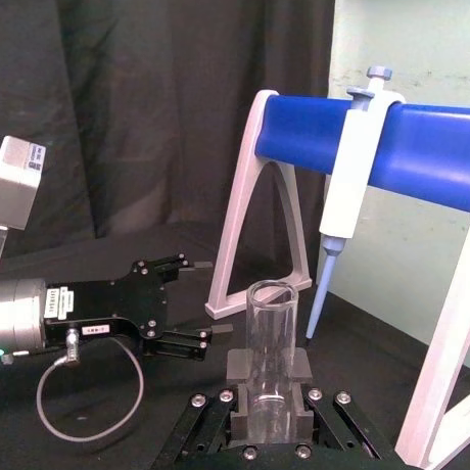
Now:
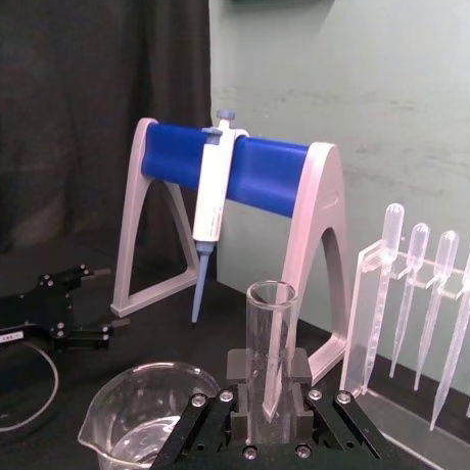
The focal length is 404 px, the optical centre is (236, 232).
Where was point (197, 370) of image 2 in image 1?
hidden
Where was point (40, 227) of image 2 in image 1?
[138, 214]
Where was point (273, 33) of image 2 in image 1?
[412, 5]
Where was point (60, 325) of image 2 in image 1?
[152, 323]
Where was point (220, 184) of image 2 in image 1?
[364, 163]
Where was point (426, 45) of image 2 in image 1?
out of view
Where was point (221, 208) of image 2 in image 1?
[361, 196]
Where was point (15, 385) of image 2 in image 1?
[97, 383]
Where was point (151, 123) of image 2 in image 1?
[271, 95]
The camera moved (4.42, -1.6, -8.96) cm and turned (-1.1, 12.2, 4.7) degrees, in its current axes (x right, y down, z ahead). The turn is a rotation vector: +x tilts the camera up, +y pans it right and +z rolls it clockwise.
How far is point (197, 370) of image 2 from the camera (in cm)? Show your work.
Same point in image 1: hidden, so can't triangulate
Depth: about 32.1 cm
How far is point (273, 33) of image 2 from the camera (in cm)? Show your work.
Same point in image 1: (412, 5)
Lens distortion: small
Corrected for the turn = (412, 5) rotated by (1.1, -12.2, -4.7) degrees = (300, -1)
Shift in y = -1 - 33 = -34 px
Pixels from centre = -1 - 232 = -233 px
Depth = (focal length * move down - pixels from centre * move ahead) / shift = (404 * (-1.6) - (-233) * (-8.96)) / (-34) = (-646.4 - 2087.68) / (-34) = -2734.08 / (-34) = 80.4 cm
